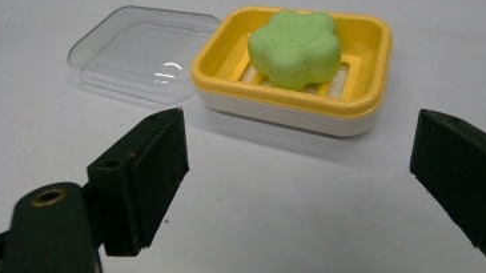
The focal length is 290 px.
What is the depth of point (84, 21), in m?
0.334
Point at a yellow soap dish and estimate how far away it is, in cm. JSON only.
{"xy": [332, 108], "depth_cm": 16.6}
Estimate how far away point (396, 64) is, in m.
0.229
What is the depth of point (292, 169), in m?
0.183
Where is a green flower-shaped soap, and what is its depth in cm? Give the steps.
Position in the image: (294, 47)
Endpoints: (249, 50), (340, 50)
Apparent size = 340 - 249 = 91 px
Actual size ≈ 6.1 cm
Distance from the camera = focal length * actual size / apparent size = 290 * 6.1 / 91 = 19.4 cm
